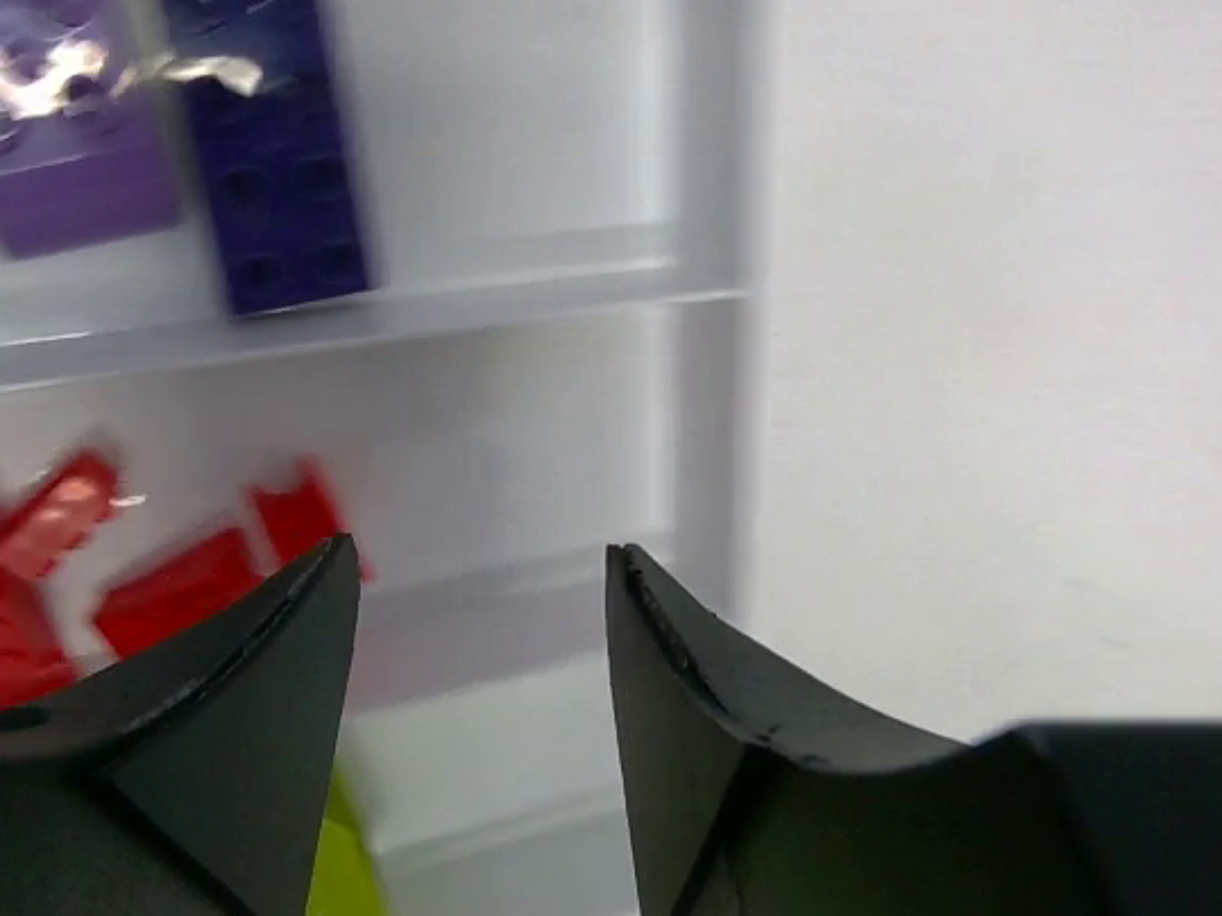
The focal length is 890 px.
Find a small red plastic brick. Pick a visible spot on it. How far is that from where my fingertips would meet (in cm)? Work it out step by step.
Where the fingertips would meet: pixel (478, 558), depth ≈ 14.9 cm
Small red plastic brick: pixel (196, 583), depth ≈ 18.6 cm
Forward = object depth - fingertip depth = 18.6 - 14.9 = 3.7 cm
Right of the fingertips ≈ -6.1 cm
Down from the fingertips ≈ 1.0 cm
Distance = √(forward² + right² + down²) = √(3.7² + (-6.1)² + 1.0²) = 7.2 cm
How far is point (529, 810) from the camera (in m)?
0.254
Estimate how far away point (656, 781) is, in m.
0.096
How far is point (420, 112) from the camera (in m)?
0.185
